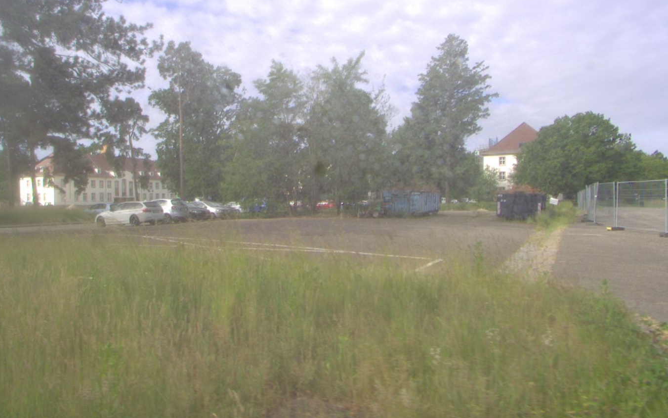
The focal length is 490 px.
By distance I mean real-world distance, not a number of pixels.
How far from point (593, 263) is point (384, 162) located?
2032cm

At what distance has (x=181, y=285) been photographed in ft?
18.4

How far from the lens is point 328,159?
95.1 feet

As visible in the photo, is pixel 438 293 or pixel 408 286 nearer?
pixel 408 286

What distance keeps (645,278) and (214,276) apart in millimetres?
8223

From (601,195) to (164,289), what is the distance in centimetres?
2415

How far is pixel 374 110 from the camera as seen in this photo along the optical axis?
105 ft

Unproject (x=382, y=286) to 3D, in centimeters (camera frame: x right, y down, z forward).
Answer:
(47, 75, 495)

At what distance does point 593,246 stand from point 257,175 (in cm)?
2359

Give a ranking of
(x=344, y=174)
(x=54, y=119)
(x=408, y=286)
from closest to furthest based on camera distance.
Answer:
(x=408, y=286)
(x=54, y=119)
(x=344, y=174)

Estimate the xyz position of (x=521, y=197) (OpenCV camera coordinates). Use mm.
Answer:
(10811, -670, 29607)

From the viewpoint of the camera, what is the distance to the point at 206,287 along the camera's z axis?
5.28m

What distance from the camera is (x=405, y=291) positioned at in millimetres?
5082

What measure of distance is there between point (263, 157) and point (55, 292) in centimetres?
2978

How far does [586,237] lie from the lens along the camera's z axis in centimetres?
1889

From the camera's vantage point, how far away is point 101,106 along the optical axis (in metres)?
16.9

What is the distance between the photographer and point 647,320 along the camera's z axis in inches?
263

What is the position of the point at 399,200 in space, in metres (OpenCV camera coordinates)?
(4.24, -0.57, 32.71)

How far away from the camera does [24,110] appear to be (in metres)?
20.5

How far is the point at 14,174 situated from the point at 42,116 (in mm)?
67877

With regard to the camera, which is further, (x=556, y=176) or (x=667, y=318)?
(x=556, y=176)

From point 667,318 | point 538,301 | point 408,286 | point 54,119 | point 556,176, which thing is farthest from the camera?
point 556,176

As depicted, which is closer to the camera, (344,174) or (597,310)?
(597,310)
